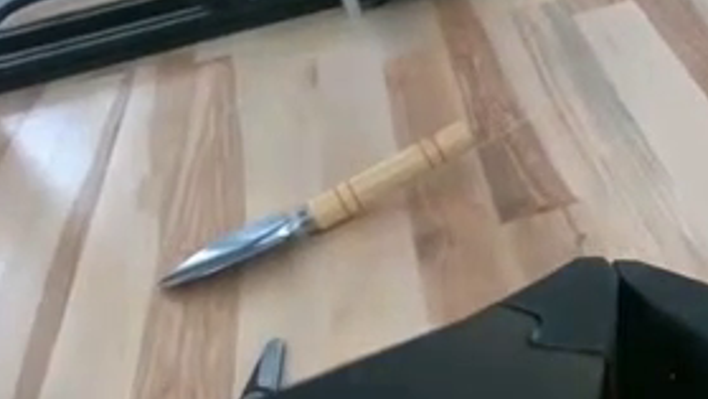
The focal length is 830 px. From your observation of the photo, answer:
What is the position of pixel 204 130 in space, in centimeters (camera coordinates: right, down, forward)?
(-9.1, -4.4, 55.1)

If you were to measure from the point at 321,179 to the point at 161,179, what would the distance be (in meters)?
0.10

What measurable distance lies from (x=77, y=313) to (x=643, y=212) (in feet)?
0.93

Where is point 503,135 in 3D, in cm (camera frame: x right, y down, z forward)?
(8.4, -3.6, 45.7)

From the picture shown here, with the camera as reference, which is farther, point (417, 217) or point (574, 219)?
point (417, 217)

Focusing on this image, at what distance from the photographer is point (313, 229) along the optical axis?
1.430 feet

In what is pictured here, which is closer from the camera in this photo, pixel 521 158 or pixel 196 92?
pixel 521 158

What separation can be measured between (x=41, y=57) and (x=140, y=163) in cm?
17.9

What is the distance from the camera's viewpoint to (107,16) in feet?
2.23

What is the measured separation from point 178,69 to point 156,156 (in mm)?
104

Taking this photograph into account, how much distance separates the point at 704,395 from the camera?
6.8 cm

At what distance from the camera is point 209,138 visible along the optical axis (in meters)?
0.54

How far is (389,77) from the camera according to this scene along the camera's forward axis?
538mm

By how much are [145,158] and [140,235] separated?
7.5 centimetres

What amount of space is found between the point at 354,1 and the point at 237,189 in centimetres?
19.6

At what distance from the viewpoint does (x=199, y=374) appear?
1.280 ft

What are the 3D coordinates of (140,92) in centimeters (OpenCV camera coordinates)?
(-14.3, -7.5, 61.5)

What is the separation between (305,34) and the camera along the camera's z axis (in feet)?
2.02

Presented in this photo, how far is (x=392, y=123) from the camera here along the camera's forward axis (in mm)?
497

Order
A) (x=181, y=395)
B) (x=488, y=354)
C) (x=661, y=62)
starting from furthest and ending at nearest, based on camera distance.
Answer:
(x=661, y=62) → (x=181, y=395) → (x=488, y=354)

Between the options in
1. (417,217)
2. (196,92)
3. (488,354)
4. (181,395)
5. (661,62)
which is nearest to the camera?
(488,354)

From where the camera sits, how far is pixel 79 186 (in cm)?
54.1

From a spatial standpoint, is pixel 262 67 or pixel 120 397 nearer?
pixel 120 397
